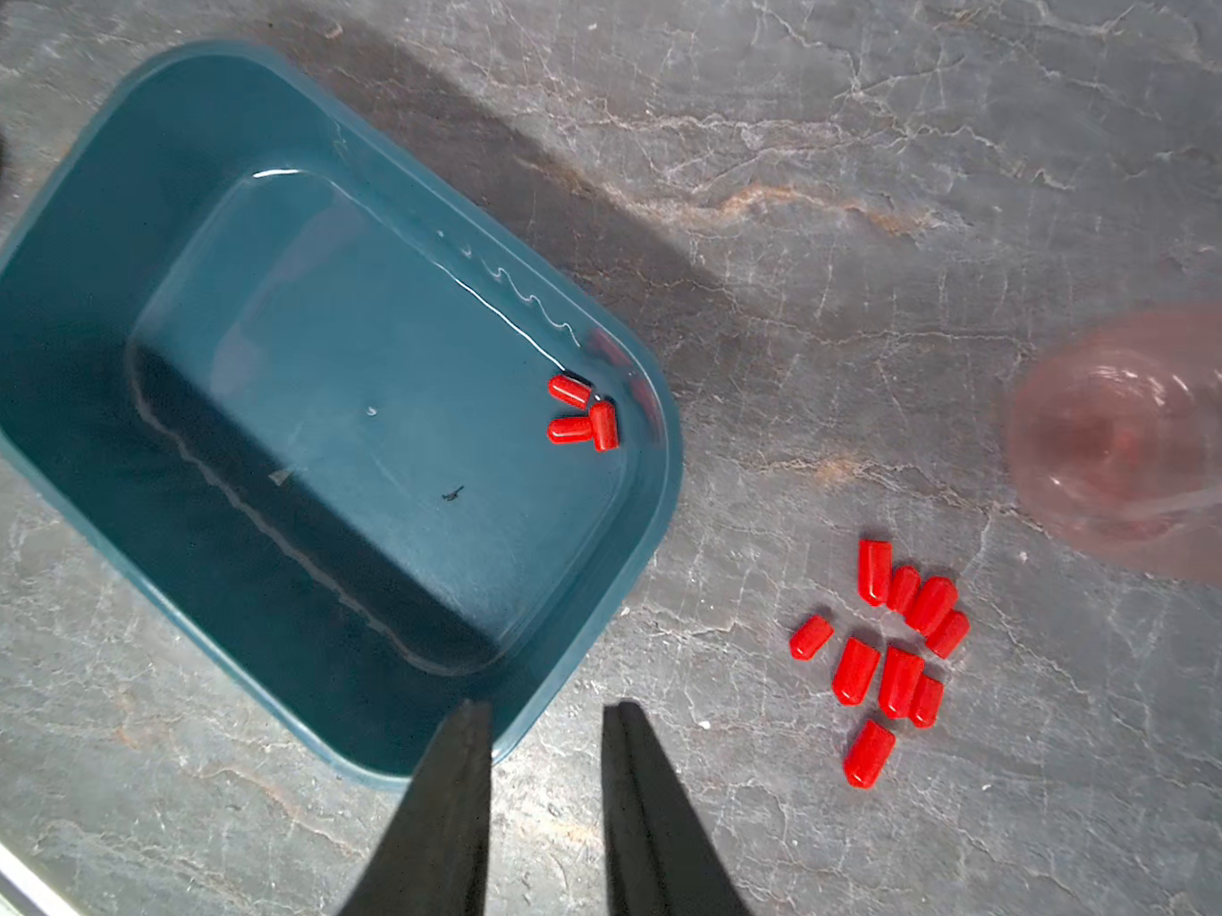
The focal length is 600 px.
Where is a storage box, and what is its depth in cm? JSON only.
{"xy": [70, 308], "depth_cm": 24.6}
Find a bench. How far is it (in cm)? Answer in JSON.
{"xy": [907, 124], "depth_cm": 25.6}
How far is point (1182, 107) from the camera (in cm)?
24.6
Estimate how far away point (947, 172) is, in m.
0.25
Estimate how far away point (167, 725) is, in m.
0.27
